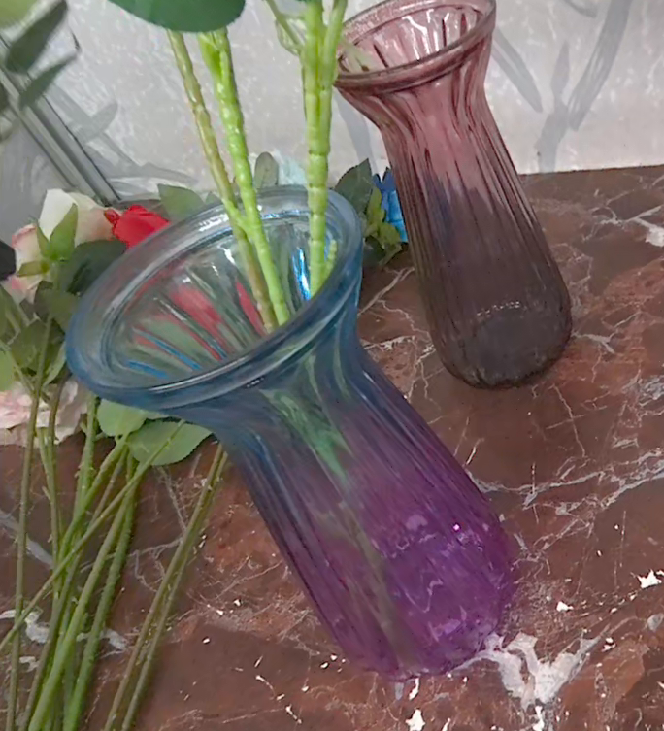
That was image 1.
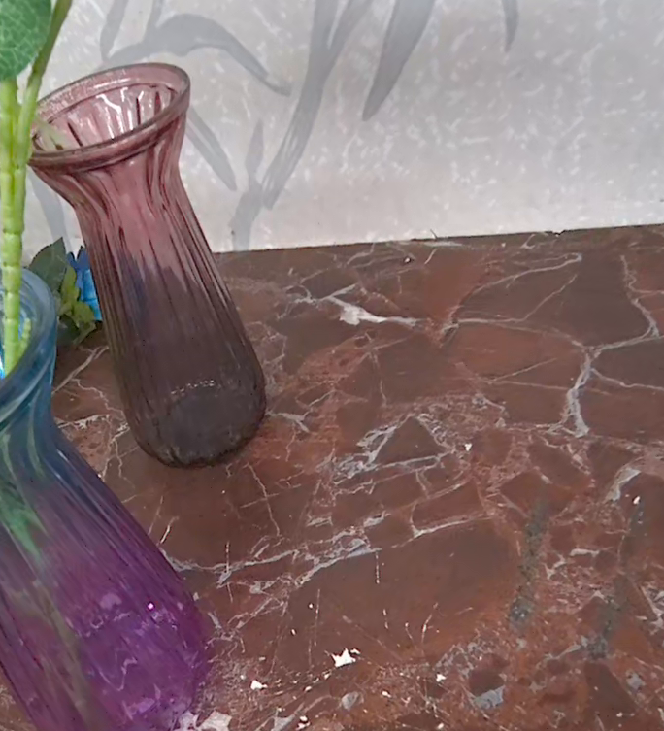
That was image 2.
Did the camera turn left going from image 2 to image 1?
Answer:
yes
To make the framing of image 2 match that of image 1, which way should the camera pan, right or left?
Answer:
left
